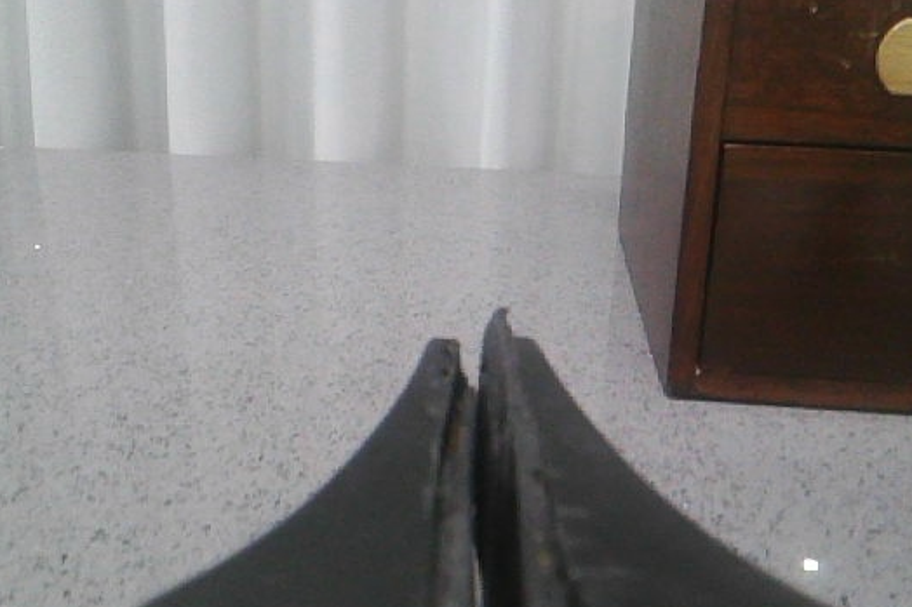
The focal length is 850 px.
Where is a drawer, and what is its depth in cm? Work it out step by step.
Location: (876, 273)
Opposite edges: (867, 406), (883, 151)
Span in pixels = sqrt((883 - 867)^2 + (406 - 151)^2) = 256 px
True span: about 11.2 cm
Depth = focal length * true span / span in pixels = 850 * 11.2 / 256 = 37.2 cm
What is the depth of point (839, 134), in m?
0.34
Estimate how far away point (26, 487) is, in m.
0.30
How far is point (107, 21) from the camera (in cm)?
80.5
